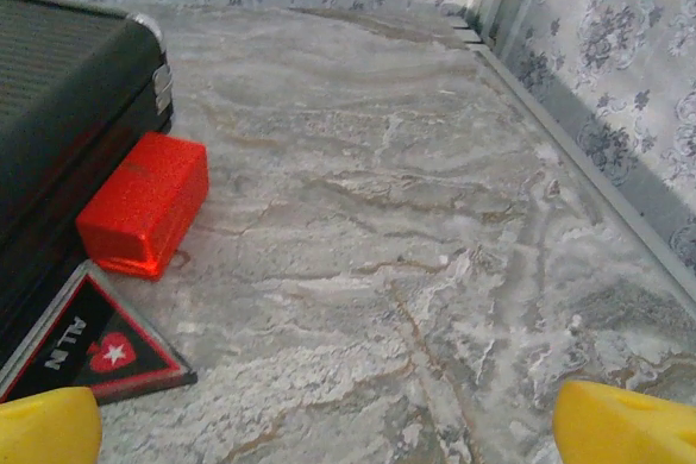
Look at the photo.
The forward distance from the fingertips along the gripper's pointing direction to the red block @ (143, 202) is 4.0 inches.
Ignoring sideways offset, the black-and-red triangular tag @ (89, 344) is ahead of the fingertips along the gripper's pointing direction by 2.5 inches.
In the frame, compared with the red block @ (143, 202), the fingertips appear lower.
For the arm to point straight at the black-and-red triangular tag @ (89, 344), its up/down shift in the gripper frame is 1.4 inches down.
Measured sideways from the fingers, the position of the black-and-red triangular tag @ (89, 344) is 3.3 inches to the left.
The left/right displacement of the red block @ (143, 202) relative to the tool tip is 2.8 inches to the left.
